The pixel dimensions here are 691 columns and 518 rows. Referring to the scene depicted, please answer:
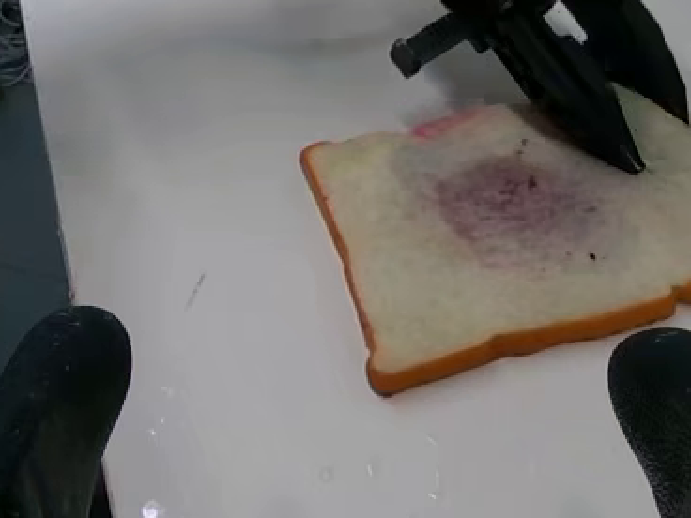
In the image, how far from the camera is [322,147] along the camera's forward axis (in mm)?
287

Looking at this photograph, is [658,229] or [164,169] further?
[164,169]

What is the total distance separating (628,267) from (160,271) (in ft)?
0.53

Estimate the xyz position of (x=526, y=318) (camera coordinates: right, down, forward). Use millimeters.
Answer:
(55, 18, 229)

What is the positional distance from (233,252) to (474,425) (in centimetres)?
10.9

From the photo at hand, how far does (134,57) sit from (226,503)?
0.23 metres

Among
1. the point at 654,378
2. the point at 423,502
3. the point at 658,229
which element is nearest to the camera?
the point at 654,378

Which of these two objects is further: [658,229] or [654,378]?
[658,229]

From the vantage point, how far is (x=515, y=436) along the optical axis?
0.717 feet

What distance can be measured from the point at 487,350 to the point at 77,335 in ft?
0.53

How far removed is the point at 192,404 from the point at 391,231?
8.9 cm

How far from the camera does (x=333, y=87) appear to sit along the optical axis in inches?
12.91

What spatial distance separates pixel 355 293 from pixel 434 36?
0.11 m

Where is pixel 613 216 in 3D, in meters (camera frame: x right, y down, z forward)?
(0.089, -0.014, 0.252)

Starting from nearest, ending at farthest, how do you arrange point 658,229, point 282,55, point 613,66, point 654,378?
1. point 654,378
2. point 658,229
3. point 613,66
4. point 282,55

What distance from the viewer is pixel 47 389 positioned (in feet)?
0.25

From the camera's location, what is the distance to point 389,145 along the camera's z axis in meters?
0.28

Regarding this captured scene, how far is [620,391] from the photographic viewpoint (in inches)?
4.00

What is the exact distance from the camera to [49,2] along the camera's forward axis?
1.291 feet

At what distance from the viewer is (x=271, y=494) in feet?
0.69

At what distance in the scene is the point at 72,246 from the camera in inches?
11.17

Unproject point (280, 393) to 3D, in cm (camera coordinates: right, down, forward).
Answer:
(-2.1, 4.3, 23.4)

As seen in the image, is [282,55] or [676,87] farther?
[282,55]
